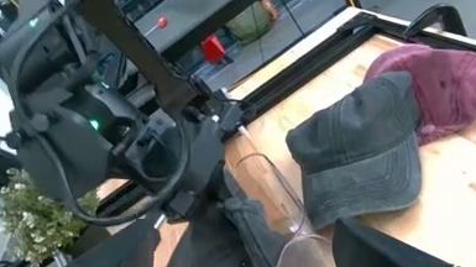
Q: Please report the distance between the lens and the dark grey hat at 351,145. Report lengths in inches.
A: I'd estimate 18.6 inches.
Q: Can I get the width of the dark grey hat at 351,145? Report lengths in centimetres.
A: That'd be about 14.5 centimetres.
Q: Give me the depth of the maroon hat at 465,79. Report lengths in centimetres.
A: The maroon hat at 465,79 sits about 45.9 centimetres away.
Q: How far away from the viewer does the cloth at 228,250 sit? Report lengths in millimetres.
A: Close to 402 millimetres.
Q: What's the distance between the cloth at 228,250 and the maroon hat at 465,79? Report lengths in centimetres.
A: About 33.7 centimetres.
